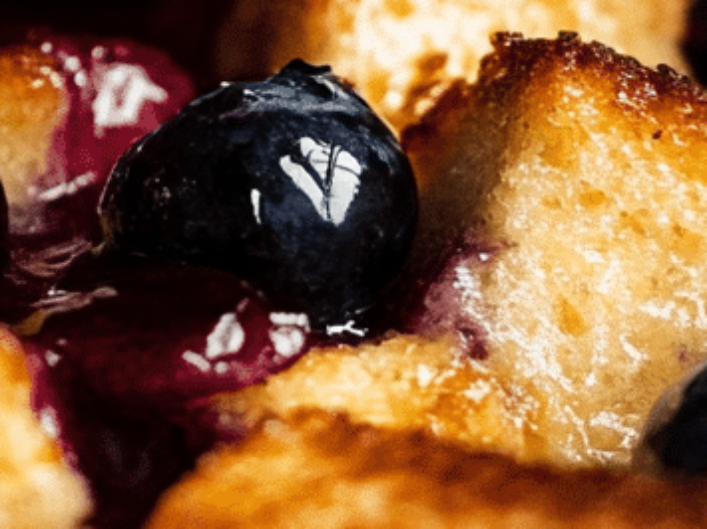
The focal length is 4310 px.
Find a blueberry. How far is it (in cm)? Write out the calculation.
Pixel: (273, 197)
Endpoints: (122, 160), (415, 225)
Size in pixels = sqrt((415 - 122)^2 + (225 - 160)^2) = 300 px
True size ≈ 1.4 cm
Depth = focal length * true size / size in pixels = 4310 * 1.4 / 300 = 20.1 cm
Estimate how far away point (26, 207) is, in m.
0.220
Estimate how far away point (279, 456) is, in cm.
19.6
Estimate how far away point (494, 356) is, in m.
0.210
